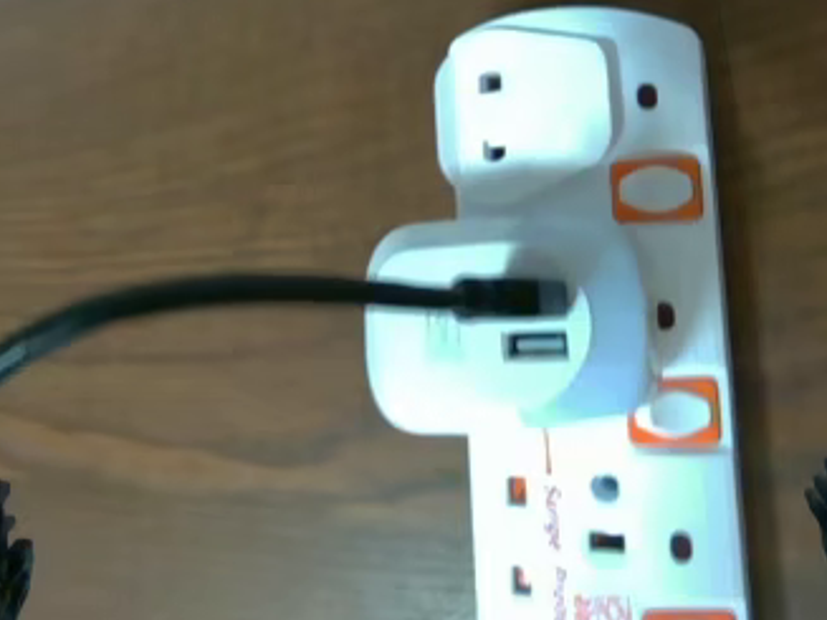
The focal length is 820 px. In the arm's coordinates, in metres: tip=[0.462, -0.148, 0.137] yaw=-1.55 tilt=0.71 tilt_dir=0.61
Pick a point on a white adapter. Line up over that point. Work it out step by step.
White adapter: pixel (572, 94)
Where the gripper would land: (599, 439)
Error right in the image ≈ -0.002 m
Error up in the image ≈ 0.085 m
Image right, in the arm's axes = (cos(yaw), sin(yaw)) = (cos(-1.55), sin(-1.55)) = (0.021, -1.000)
Image up, in the arm's axes = (-sin(yaw), cos(yaw)) = (1.000, 0.021)
Move = error right × image right + error up × image up = -0.002 × (0.021, -1.000) + 0.085 × (1.000, 0.021) = (0.085, 0.004) m
Goal = tip + move = (0.462, -0.148) + (0.085, 0.004) = (0.547, -0.144) m
Length of the move = √(0.085² + 0.004²) = 0.085 m
Lined up already (within 0.02 m)? 0.085 ≥ 0.02, so no
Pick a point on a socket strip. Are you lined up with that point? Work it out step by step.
Socket strip: pixel (610, 565)
Where the gripper would land: (599, 439)
Error right in the image ≈ 0.001 m
Error up in the image ≈ -0.030 m
Image right, in the arm's axes = (cos(yaw), sin(yaw)) = (cos(-1.55), sin(-1.55)) = (0.021, -1.000)
Image up, in the arm's axes = (-sin(yaw), cos(yaw)) = (1.000, 0.021)
Move = error right × image right + error up × image up = 0.001 × (0.021, -1.000) + (-0.030) × (1.000, 0.021) = (-0.030, -0.002) m
Goal = tip + move = (0.462, -0.148) + (-0.030, -0.002) = (0.432, -0.150) m
Length of the move = √((-0.030)² + (-0.002)²) = 0.030 m
Lined up (within 0.02 m)? 0.030 ≥ 0.02, so no
